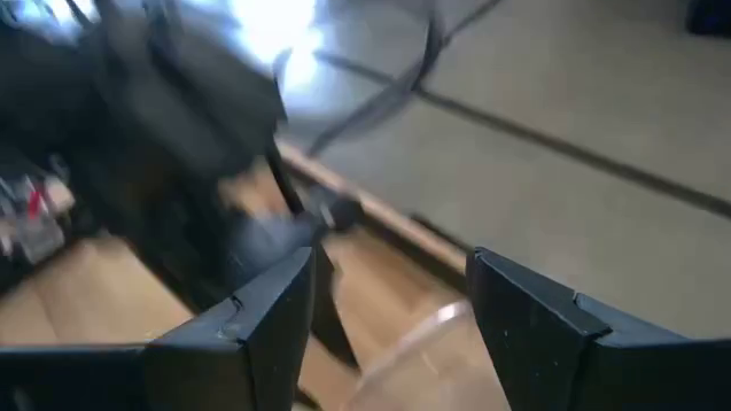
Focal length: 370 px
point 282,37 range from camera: 2.631 m
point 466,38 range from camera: 2.196 m
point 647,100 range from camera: 1.642 m
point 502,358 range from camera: 0.087 m
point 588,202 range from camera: 1.385 m
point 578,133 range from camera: 1.598 m
